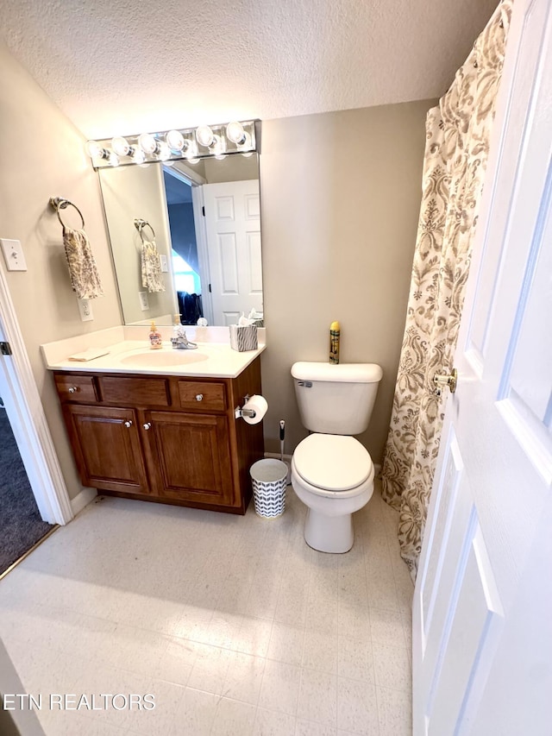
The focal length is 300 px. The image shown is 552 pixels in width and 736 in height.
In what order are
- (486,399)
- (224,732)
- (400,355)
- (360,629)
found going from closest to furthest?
(486,399) < (224,732) < (360,629) < (400,355)

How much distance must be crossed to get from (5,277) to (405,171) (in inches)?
72.7

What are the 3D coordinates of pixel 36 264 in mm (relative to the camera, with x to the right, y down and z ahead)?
(-1115, -482, 1421)

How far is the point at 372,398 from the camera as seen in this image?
163 centimetres

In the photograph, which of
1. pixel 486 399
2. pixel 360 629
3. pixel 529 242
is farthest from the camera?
pixel 360 629

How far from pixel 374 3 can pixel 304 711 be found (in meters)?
2.35

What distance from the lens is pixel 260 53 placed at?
124cm

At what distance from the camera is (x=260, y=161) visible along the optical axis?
1.57 meters

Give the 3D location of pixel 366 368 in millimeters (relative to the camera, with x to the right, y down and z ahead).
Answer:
(494, 0, 1654)

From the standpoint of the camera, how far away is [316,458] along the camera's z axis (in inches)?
54.6

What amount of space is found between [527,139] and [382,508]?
66.3 inches

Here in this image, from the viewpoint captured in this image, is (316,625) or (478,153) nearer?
(478,153)

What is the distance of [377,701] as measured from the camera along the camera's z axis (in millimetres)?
948

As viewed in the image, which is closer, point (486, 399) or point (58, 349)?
point (486, 399)

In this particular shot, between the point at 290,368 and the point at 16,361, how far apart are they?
1338 mm

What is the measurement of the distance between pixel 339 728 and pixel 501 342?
1.18m

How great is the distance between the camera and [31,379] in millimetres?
1424

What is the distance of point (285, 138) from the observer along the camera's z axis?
1521 mm

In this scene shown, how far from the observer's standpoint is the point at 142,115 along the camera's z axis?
155cm

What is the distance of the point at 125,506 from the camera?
1769 millimetres

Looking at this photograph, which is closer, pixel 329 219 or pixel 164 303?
pixel 329 219

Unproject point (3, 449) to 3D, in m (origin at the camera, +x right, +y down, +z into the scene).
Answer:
(-2.08, 0.62, 2.33)

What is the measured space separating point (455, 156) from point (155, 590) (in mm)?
2111
